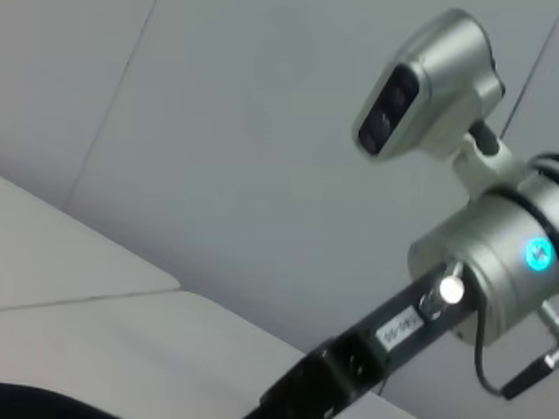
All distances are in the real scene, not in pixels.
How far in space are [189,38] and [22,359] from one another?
1.436 feet

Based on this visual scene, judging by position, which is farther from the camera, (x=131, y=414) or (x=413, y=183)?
(x=413, y=183)

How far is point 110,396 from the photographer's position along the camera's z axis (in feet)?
2.018

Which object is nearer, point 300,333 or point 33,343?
point 33,343

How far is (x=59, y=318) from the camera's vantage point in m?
0.704

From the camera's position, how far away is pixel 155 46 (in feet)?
3.172

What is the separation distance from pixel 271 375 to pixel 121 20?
1.299 feet

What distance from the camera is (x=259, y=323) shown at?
93.9 centimetres

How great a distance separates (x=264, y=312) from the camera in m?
0.939

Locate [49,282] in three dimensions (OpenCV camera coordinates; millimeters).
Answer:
(-176, 56, 767)

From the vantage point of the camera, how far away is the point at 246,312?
0.943m

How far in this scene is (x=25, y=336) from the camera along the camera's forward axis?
0.644m

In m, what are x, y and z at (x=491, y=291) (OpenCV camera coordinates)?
(0.099, 0.038, 0.467)

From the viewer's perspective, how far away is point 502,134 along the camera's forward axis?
2.850 ft

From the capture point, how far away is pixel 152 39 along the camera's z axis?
96.8cm

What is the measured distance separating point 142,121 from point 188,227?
0.376 ft

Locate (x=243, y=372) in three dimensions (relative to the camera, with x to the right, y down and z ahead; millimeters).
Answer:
(-28, 125, 776)

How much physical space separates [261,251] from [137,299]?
0.506 feet

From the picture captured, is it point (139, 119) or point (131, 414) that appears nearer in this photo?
point (131, 414)

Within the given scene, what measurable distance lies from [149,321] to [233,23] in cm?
31.4

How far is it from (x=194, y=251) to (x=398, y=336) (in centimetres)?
52.4
